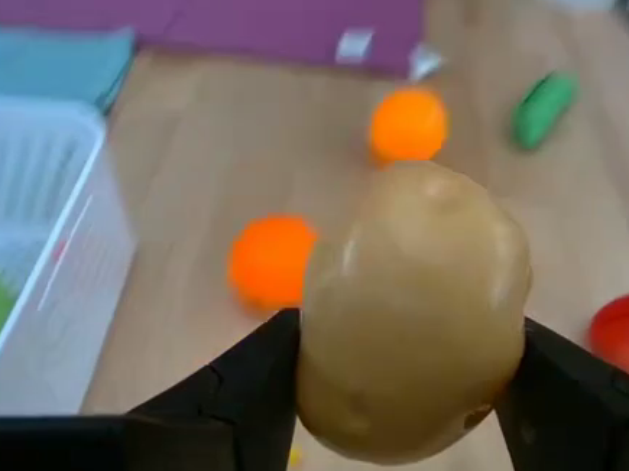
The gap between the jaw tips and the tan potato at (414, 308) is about 0.04 metres.
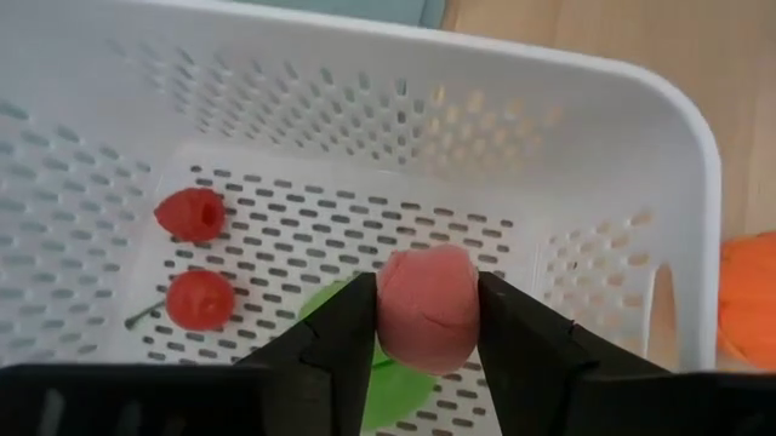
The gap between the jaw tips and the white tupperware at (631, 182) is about 0.07 metres.
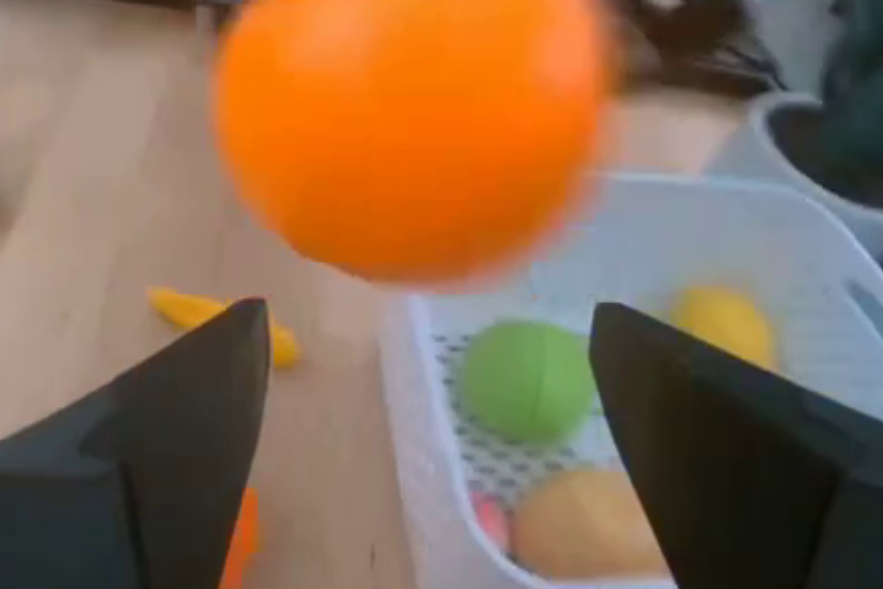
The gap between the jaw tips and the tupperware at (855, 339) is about 0.25 metres.
